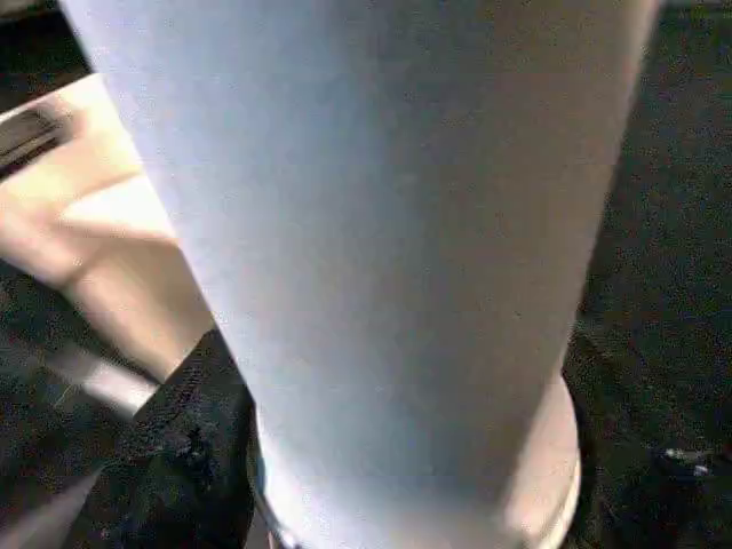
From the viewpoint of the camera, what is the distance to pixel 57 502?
12.8 centimetres

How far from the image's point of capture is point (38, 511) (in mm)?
126

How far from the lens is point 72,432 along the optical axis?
0.14 meters

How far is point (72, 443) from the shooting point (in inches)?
5.50
